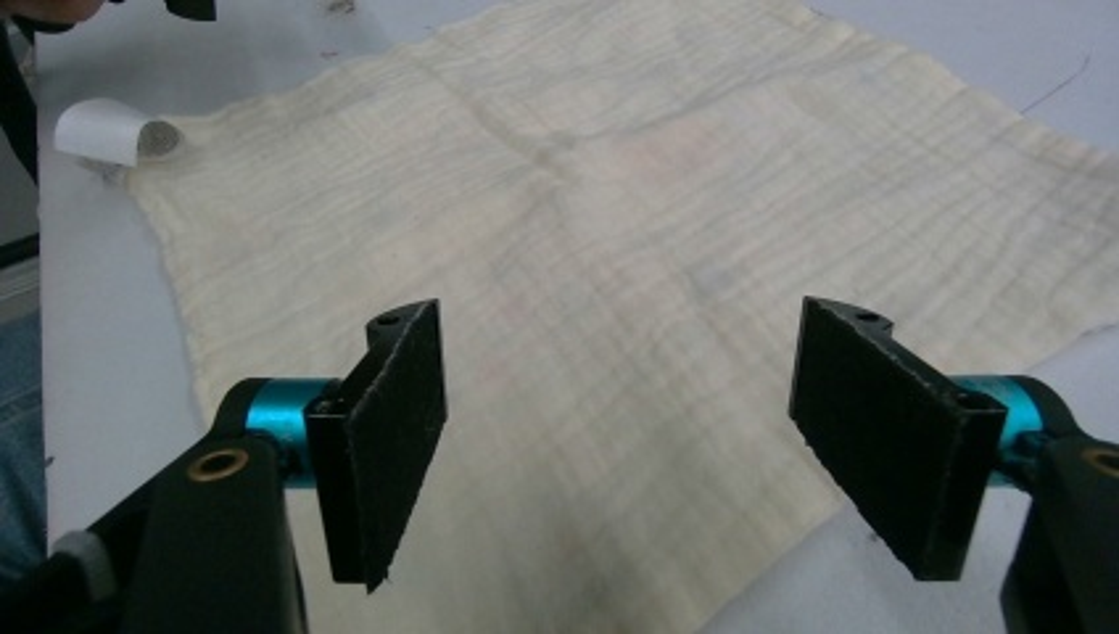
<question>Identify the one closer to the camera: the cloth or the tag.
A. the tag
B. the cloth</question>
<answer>B</answer>
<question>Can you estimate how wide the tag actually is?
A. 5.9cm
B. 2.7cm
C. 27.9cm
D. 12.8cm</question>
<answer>B</answer>
